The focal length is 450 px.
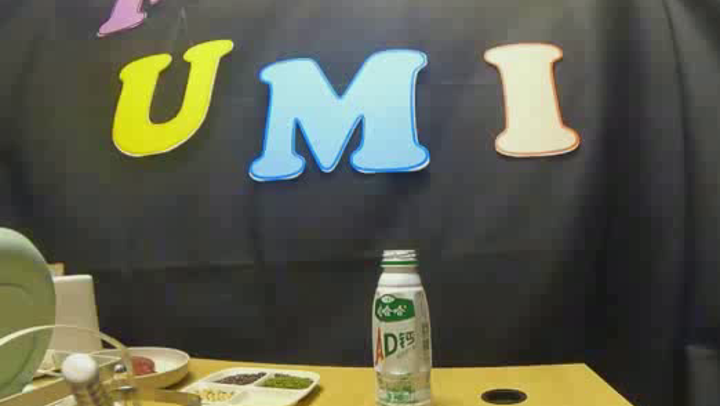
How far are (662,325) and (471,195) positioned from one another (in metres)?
0.441

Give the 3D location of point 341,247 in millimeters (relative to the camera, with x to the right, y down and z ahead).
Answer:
(-34, 90, 806)

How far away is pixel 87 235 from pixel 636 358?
1159 mm

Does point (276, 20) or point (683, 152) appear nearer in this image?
point (683, 152)

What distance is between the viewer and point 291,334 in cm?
78.5

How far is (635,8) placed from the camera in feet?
2.630

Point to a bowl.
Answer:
(164, 362)

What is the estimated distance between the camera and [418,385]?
417 millimetres

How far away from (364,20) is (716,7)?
728 mm

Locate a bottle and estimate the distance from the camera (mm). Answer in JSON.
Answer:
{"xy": [404, 339], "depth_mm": 422}

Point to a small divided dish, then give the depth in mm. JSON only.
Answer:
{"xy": [254, 390], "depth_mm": 494}

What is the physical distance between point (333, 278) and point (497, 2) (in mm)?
749

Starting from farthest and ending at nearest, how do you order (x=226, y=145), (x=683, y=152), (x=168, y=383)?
(x=226, y=145) → (x=683, y=152) → (x=168, y=383)

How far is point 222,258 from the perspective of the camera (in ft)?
2.732

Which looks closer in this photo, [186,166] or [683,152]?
[683,152]

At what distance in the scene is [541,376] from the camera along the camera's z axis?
542 mm

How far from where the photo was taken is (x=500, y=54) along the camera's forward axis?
2.747 ft

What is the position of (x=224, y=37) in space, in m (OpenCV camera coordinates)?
(-0.326, -0.440, 0.944)

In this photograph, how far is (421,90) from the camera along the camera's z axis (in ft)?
2.784

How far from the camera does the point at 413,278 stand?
44.5 centimetres
